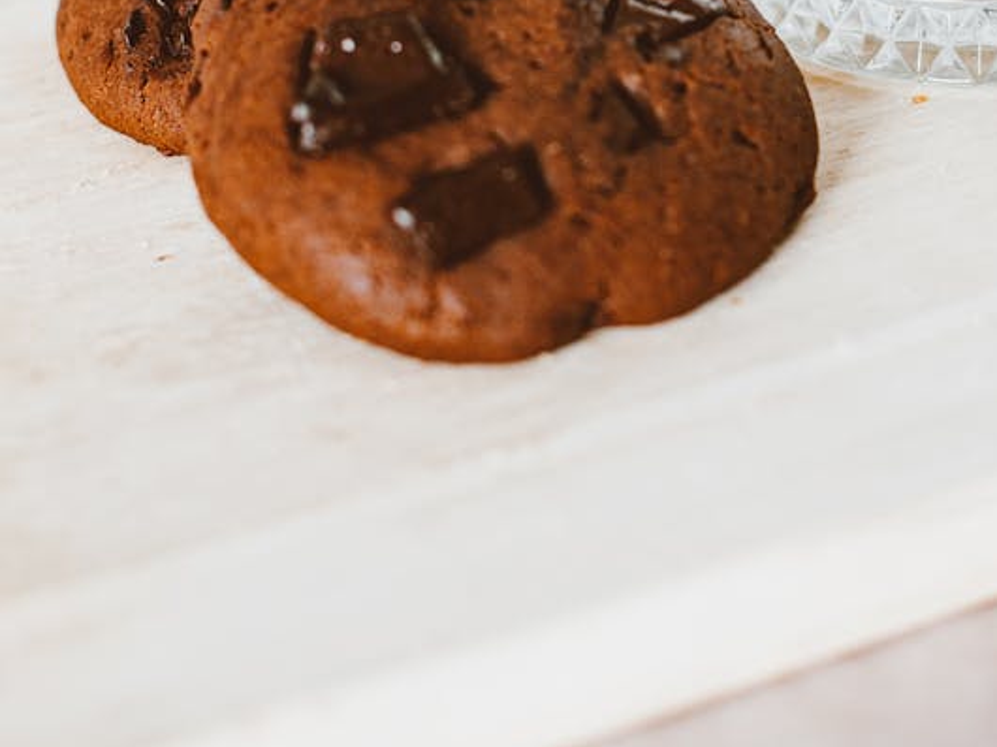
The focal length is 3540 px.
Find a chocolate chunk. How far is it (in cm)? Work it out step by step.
Position in the image: (377, 81)
Edge pixels: (294, 100), (473, 64)
Apparent span = √((473 - 294)² + (100 - 64)²) = 183 px
Actual span ≈ 2.2 cm
Distance = focal length · actual span / apparent span = 3540 · 2.2 / 183 = 42.6 cm
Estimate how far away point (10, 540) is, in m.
0.406
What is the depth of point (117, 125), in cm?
47.9
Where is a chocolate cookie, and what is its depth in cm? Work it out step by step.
Position in the image: (495, 117)
Edge pixels: (196, 93), (813, 143)
Apparent span = √((813 - 196)² + (143 - 93)²) = 619 px
Actual span ≈ 7.6 cm
Distance = focal length · actual span / apparent span = 3540 · 7.6 / 619 = 43.5 cm
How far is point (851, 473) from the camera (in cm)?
41.0
